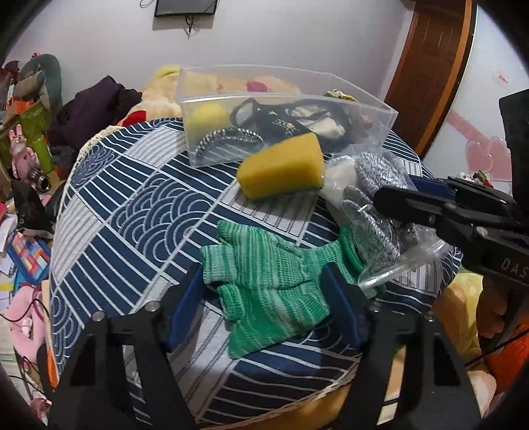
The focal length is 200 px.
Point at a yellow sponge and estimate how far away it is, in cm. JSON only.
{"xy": [289, 166], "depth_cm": 13.6}
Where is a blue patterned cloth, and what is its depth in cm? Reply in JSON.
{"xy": [138, 214], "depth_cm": 14.4}
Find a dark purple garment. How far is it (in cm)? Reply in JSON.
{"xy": [116, 100], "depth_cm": 41.9}
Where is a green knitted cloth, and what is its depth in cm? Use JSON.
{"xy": [272, 300], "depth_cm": 9.6}
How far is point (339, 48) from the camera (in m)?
1.26
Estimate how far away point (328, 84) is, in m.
0.30
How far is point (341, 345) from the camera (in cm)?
9.6
